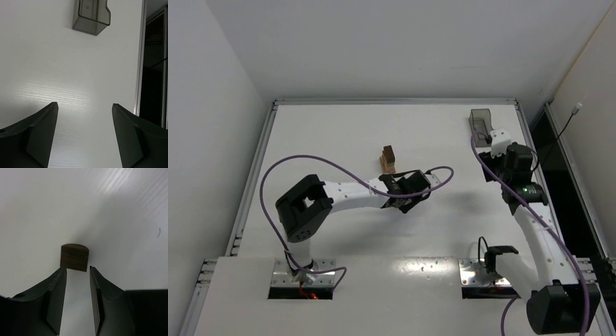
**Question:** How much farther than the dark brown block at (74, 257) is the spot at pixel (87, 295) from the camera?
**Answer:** 3.7 centimeters

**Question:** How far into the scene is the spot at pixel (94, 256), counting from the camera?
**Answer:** 18.2 centimeters

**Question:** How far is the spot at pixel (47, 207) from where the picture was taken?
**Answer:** 17.3 centimeters

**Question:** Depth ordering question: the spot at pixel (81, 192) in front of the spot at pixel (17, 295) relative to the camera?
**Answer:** no

